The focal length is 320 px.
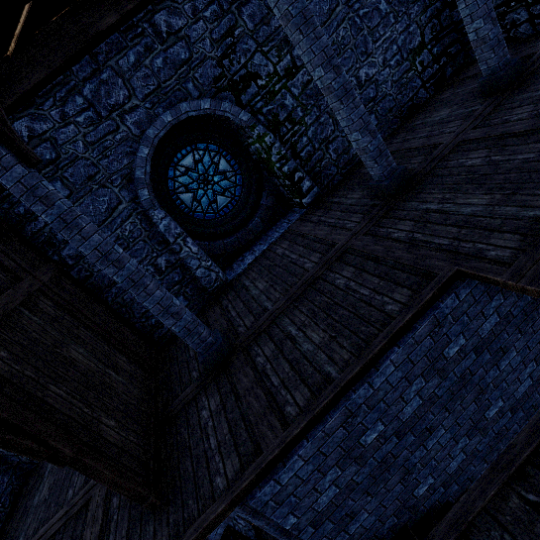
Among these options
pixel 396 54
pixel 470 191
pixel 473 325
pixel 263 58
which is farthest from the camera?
pixel 396 54

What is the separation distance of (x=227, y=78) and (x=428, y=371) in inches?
280

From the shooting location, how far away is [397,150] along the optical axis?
7.57 meters

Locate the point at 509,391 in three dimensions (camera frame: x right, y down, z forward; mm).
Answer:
(3495, 1773, 4642)

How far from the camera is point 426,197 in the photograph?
213 inches

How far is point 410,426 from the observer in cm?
410

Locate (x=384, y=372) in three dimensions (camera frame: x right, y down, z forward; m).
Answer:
(1.35, 1.19, 3.73)

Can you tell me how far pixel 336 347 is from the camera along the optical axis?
421 cm

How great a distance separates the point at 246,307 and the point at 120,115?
4862mm

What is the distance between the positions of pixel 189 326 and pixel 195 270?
2579mm

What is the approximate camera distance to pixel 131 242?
732cm

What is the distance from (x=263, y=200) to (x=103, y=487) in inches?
282

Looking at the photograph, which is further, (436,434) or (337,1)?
(337,1)

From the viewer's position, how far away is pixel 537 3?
7086 millimetres

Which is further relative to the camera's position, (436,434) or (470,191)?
(470,191)

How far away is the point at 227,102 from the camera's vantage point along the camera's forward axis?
23.6 feet

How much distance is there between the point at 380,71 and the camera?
8.34 metres

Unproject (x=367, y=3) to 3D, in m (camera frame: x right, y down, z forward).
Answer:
(2.42, -6.65, 7.81)

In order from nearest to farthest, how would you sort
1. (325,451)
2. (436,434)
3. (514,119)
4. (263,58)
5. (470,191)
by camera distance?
(325,451)
(436,434)
(470,191)
(514,119)
(263,58)

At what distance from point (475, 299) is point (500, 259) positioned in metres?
0.63

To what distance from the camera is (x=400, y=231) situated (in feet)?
17.0

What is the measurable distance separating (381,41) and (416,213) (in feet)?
19.1
